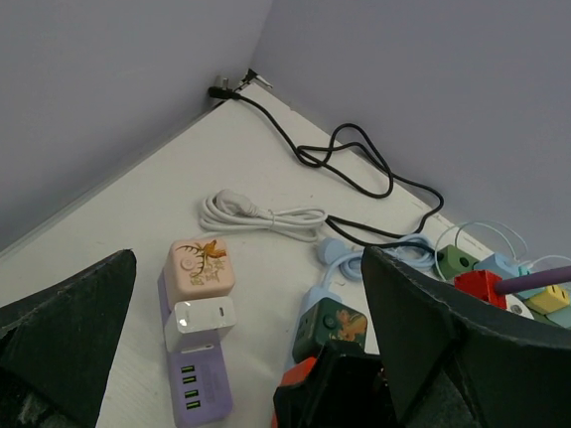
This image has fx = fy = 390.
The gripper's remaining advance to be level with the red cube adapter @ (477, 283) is 0.02 m.
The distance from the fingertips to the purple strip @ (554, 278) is 0.14 m.
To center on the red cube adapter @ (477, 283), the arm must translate right.
